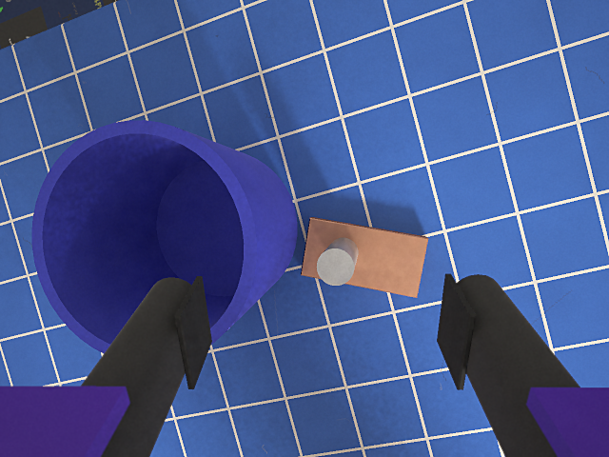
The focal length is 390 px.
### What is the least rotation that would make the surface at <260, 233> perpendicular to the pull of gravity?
roughly 90 degrees

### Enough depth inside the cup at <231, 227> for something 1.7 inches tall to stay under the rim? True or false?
true

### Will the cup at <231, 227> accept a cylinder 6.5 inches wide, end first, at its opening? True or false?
false

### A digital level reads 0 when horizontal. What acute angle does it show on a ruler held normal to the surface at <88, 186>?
roughly 1 degree

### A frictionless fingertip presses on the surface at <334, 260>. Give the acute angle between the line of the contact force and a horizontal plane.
roughly 90 degrees

